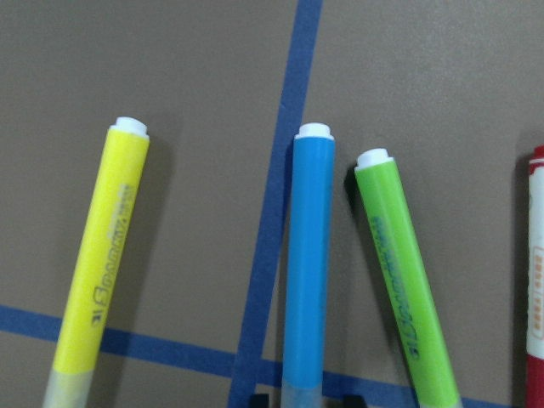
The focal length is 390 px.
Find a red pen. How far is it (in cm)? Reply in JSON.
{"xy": [535, 314], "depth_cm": 14.6}
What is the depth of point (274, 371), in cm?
15.7
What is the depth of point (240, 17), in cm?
16.2
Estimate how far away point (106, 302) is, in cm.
15.1
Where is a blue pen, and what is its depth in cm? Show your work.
Pixel: (314, 142)
Edges: (287, 264), (326, 266)
Size in pixels = √((326 - 287)² + (266 - 264)²) = 39 px
Real size ≈ 1.4 cm
Depth = focal length · real size / size in pixels = 390 · 1.4 / 39 = 14.0 cm
